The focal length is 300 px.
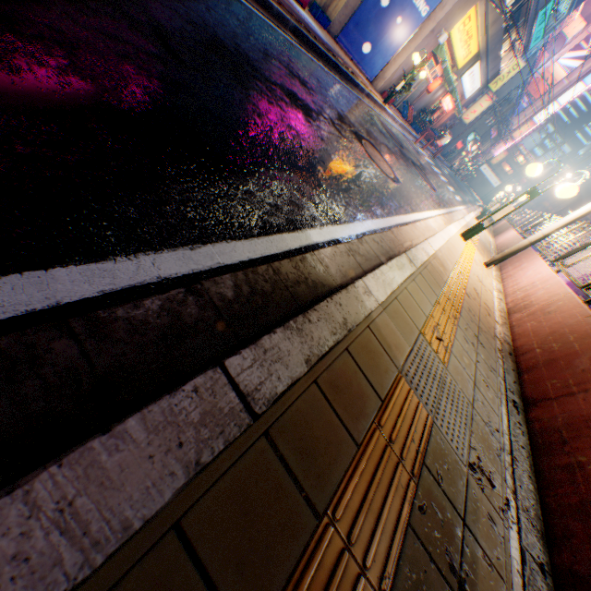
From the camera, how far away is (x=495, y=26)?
56.0ft

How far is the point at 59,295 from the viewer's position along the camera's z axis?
3.21 ft

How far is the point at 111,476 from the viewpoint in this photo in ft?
2.19

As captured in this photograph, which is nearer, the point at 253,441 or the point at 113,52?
the point at 253,441

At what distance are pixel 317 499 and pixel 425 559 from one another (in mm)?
589

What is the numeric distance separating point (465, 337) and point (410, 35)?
17.0 meters

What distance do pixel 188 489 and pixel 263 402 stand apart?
1.14 feet

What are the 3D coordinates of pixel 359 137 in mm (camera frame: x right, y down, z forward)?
(1390, -3429, 6398)

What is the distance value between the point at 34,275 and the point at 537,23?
3140 centimetres

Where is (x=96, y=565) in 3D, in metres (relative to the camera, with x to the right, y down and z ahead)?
(-0.39, 0.53, 0.58)

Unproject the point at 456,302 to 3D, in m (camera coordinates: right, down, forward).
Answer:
(1.97, 0.08, 3.61)

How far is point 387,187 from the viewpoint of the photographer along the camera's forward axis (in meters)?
5.54

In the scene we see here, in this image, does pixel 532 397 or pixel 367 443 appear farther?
pixel 532 397

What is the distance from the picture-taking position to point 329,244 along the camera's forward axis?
8.44 feet

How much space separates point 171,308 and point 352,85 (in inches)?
494

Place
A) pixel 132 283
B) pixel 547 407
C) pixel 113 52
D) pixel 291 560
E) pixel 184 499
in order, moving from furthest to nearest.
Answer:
1. pixel 547 407
2. pixel 113 52
3. pixel 132 283
4. pixel 291 560
5. pixel 184 499

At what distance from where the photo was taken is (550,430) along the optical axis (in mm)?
2520

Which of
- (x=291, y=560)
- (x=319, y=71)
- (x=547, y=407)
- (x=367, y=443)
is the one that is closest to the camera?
(x=291, y=560)

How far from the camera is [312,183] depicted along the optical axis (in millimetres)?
3070

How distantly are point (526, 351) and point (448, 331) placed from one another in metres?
1.97

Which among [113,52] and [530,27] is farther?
[530,27]

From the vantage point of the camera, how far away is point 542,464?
229 centimetres

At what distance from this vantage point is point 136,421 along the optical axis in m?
0.75
